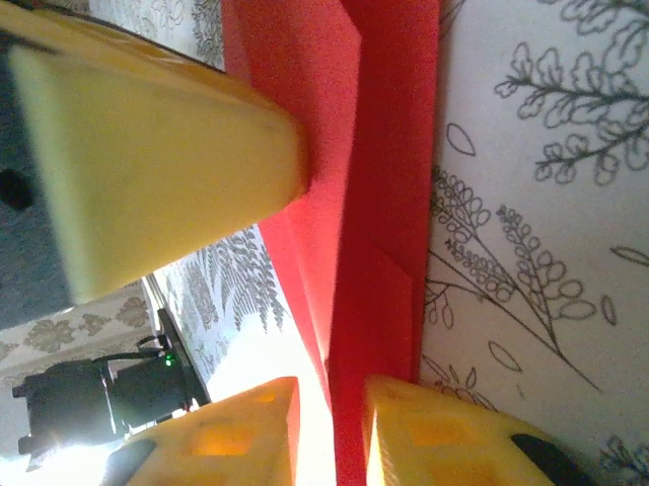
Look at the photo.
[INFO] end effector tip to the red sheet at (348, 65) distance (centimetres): 7
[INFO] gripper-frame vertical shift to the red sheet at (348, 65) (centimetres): 7 up
